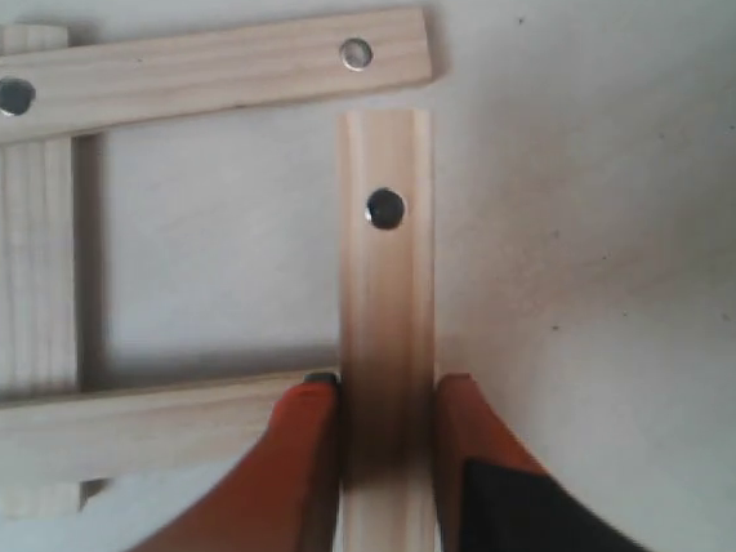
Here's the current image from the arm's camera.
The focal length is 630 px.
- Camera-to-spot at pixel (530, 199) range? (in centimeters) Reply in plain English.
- Along the camera's viewing axis, the spot at pixel (530, 199) is 16.1 cm out.
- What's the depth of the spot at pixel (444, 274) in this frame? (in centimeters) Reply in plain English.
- Along the camera's viewing axis, the spot at pixel (444, 274) is 15.9 cm out.
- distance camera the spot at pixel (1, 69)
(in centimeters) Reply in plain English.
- The picture puts the spot at pixel (1, 69) at a depth of 13.9 cm.
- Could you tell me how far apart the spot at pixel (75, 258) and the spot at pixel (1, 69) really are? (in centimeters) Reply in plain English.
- The distance from the spot at pixel (75, 258) to the spot at pixel (1, 69) is 4.3 cm.
